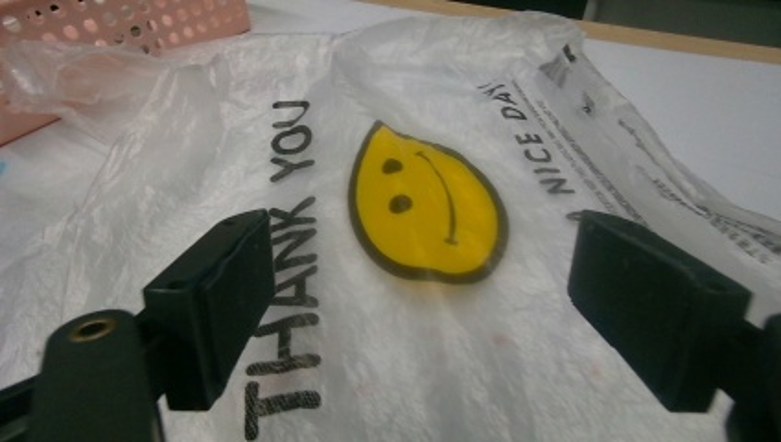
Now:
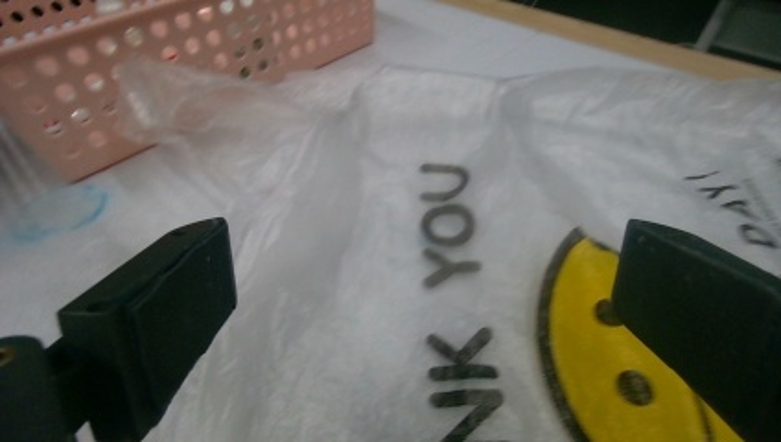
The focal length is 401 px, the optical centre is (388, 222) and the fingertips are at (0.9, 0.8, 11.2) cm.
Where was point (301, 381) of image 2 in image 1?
[166, 245]
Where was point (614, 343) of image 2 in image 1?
[393, 183]
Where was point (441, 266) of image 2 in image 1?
[284, 166]
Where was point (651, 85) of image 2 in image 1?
[452, 26]
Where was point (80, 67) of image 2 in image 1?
out of view
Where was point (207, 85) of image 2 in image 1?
[79, 53]
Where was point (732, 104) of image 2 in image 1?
[510, 33]
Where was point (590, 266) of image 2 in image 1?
[385, 141]
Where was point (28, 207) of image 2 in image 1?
out of view
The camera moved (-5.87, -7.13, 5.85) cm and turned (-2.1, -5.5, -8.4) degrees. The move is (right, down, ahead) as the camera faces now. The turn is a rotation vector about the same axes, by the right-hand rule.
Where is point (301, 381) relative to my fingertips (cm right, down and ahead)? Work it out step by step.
Same point in image 1: (166, 245)
Lens distortion: small
Without the rotation = (166, 245) rotated by (2.1, 5.5, 8.4) degrees = (214, 201)
Disparity in y = 201 − 381 = -180 px
Pixels from centre = 201 − 222 = -21 px
Depth = (focal length × move down − pixels from centre × move ahead) / disparity = (401 × (-7.13) − (-21) × 5.85) / (-180) = (-2859.13 − (-122.85)) / (-180) = -2736.28 / (-180) = 15.2 cm
Right of the camera = (x − centre x) × depth / focal length = (301 − 388) × 15.2 / 401 = -3.3 cm
Down from the camera = (y − centre y) × depth / focal length = (381 − 222) × 15.2 / 401 = 6.0 cm
Offset = (right, down, depth) − fingertips = (-3.3, 6.0, 15.2) − (0.9, 0.8, 11.2) = (-4.2, 5.2, 4.0) cm
Between the fingers? no
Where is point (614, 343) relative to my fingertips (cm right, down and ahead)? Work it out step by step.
Same point in image 1: (393, 183)
Lens distortion: small
Without the rotation = (393, 183) rotated by (2.1, 5.5, 8.4) degrees = (438, 172)
Disparity in x = 438 − 614 = -176 px
Pixels from centre = 438 − 388 = 50 px
Depth = (focal length × move right − pixels from centre × move ahead) / disparity = (401 × (-5.87) − 50 × 5.85) / (-176) = (-2353.87 − 292.5) / (-176) = -2646.37 / (-176) = 15.0 cm
Right of the camera = (x − centre x) × depth / focal length = (614 − 388) × 15.0 / 401 = 8.5 cm
Down from the camera = (y − centre y) × depth / focal length = (343 − 222) × 15.0 / 401 = 4.5 cm
Offset = (right, down, depth) − fingertips = (8.5, 4.5, 15.0) − (0.9, 0.8, 11.2) = (7.6, 3.7, 3.8) cm
Between the fingers? no
